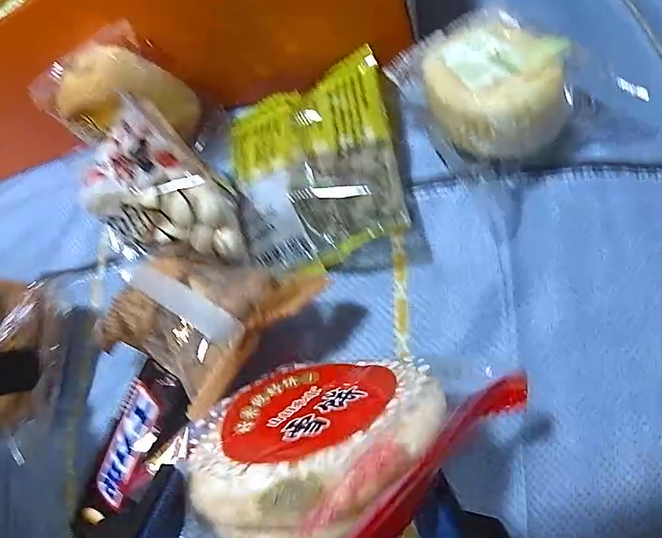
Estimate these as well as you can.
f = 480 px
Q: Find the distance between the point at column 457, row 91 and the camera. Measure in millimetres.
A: 173 mm
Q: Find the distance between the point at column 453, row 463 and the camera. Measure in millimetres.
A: 145 mm
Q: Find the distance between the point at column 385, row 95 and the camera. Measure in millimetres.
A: 214 mm
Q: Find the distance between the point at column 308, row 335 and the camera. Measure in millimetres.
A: 182 mm
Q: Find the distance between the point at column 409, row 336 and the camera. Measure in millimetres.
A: 170 mm
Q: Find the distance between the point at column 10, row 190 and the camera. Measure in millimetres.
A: 294 mm
